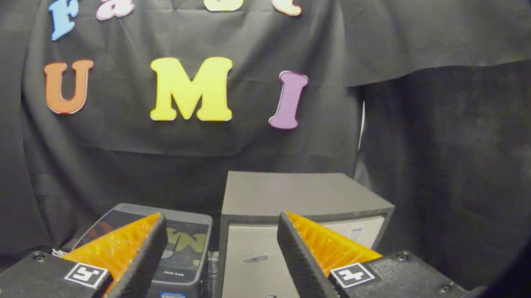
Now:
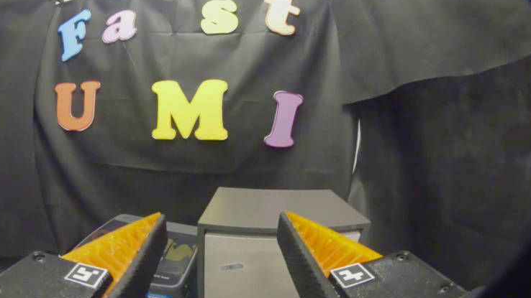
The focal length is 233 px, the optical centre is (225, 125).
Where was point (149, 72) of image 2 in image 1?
[147, 50]
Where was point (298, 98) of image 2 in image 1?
[303, 79]
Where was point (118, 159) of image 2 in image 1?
[113, 142]
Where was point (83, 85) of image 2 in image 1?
[75, 65]
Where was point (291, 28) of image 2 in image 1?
[297, 9]
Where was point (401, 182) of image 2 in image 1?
[409, 167]
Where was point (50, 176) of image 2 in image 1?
[40, 163]
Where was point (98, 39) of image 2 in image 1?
[92, 17]
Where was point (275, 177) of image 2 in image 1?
[279, 160]
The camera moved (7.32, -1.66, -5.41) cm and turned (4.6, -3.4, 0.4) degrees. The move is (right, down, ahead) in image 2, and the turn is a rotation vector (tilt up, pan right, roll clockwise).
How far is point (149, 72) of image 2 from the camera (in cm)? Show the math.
In image 1: (147, 50)
Lens distortion: too large to triangulate
Depth by eye ≈ 105.9 cm
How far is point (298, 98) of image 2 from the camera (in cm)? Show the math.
In image 1: (303, 79)
Lens distortion: too large to triangulate
Depth by eye ≈ 104.7 cm
